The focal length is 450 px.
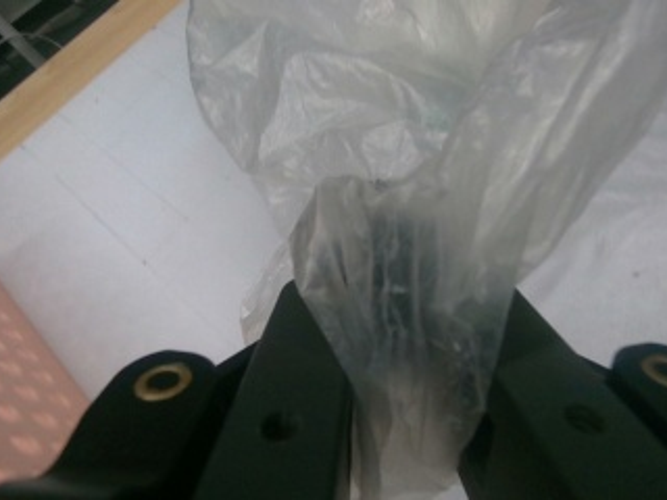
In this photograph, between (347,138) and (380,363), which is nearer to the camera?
(380,363)

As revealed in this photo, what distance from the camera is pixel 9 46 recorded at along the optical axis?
1334 mm

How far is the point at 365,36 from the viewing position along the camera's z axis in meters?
0.185

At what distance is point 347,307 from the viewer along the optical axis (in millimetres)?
75

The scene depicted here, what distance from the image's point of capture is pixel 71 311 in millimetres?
225

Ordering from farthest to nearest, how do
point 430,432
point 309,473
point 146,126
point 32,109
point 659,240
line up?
point 32,109, point 146,126, point 659,240, point 430,432, point 309,473

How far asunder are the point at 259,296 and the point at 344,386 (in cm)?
14.1

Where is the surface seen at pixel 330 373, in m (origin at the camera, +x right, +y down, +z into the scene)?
(0.000, 0.017, 0.064)

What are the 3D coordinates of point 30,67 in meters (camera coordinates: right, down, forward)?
(-0.916, -0.552, 1.395)

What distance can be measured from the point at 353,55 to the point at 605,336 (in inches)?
5.70

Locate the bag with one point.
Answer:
(409,157)

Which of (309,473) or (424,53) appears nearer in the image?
(309,473)

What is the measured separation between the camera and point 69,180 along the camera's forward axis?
270mm

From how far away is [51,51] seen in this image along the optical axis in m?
1.420

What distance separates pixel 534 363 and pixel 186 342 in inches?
6.63

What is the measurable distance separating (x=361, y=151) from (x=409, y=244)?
108 mm

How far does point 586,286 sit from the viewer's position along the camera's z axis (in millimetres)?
167

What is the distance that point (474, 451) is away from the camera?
68 millimetres
